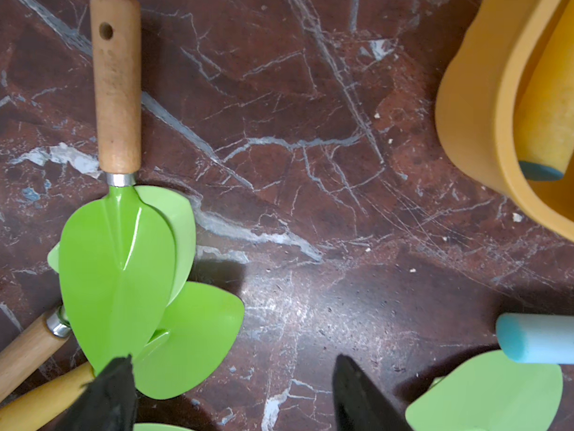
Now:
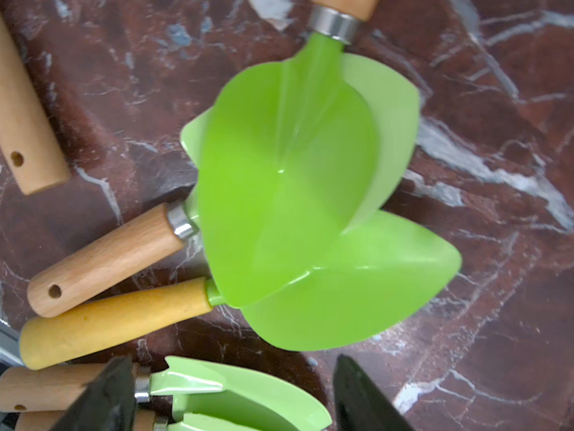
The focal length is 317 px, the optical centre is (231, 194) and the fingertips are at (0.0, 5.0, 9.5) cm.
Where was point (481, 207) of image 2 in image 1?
[262, 260]
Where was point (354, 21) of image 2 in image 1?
[126, 175]
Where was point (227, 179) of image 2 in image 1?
[85, 284]
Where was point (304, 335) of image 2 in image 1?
[176, 383]
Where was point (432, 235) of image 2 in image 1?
[223, 291]
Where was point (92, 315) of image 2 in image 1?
[5, 415]
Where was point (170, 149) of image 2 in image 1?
[45, 270]
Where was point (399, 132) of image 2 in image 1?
[185, 229]
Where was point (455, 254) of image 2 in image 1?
[240, 302]
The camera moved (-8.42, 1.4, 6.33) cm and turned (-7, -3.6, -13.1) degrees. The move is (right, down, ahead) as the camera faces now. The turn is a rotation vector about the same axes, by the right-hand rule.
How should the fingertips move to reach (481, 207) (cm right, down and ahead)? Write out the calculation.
In image 1: (262, 260)
Lens distortion: small
Without the rotation = (262, 260) rotated by (7, 3.6, 13.1) degrees = (270, 228)
Disparity in x = 270 - 481 = -211 px
Pixels from centre = 270 - 231 = 39 px
Depth = (focal length * move right - pixels from centre * move ahead) / disparity = (317 * (-8.42) - 39 * 6.33) / (-211) = (-2669.14 - 246.87) / (-211) = -2916.01 / (-211) = 13.8 cm
Right of the camera = (x - centre x) * depth / focal length = (481 - 231) * 13.8 / 317 = 10.9 cm
Down from the camera = (y - centre y) * depth / focal length = (207 - 194) * 13.8 / 317 = 0.6 cm
Offset = (right, down, depth) - fingertips = (10.9, 0.6, 13.8) - (0.0, 5.0, 9.5) = (10.9, -4.4, 4.3) cm
Is that point where the fingertips would close? no
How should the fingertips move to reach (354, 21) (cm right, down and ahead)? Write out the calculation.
In image 1: (126, 175)
Lens distortion: small
Without the rotation = (126, 175) rotated by (7, 3.6, 13.1) degrees = (157, 115)
Disparity in x = 157 - 354 = -197 px
Pixels from centre = 157 - 231 = -74 px
Depth = (focal length * move right - pixels from centre * move ahead) / disparity = (317 * (-8.42) - (-74) * 6.33) / (-197) = (-2669.14 - (-468.42)) / (-197) = -2200.72 / (-197) = 11.2 cm
Right of the camera ≈ 4.4 cm
Down from the camera ≈ -5.7 cm
Offset = (right, down, depth) - fingertips = (4.4, -5.7, 11.2) - (0.0, 5.0, 9.5) = (4.4, -10.7, 1.7) cm
Is that point where the fingertips would close? no
